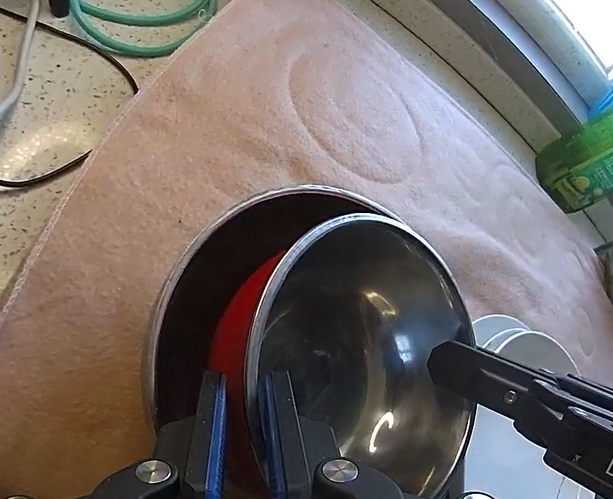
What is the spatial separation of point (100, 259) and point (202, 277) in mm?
81

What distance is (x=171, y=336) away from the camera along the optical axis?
12.6 cm

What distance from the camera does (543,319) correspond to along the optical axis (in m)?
0.372

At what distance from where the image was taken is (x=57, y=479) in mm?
146

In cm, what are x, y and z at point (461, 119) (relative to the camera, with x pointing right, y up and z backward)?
(15.7, 13.0, -41.9)

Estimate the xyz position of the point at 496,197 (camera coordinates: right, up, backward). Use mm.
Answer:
(181, 50, -397)

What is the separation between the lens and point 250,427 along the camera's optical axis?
10.8cm

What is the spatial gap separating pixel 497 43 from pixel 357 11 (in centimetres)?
19.2

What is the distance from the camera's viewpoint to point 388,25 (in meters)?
0.487

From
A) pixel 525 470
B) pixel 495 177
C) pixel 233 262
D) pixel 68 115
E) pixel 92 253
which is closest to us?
pixel 233 262

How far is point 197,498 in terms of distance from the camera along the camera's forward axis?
0.070 m

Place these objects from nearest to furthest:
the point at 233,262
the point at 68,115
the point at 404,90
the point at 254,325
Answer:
the point at 254,325
the point at 233,262
the point at 68,115
the point at 404,90

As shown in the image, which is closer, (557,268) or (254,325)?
(254,325)

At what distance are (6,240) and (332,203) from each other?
164mm

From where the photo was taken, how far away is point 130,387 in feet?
0.585

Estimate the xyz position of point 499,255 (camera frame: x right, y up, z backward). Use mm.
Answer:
(165, -4, -357)

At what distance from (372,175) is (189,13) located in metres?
0.189

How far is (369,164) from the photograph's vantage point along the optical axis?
0.306m

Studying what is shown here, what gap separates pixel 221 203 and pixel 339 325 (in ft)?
0.313

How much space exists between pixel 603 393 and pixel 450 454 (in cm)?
7.7

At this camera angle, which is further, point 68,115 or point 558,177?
point 558,177

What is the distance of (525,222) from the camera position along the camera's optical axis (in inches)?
16.46

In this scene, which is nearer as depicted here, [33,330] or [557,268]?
[33,330]
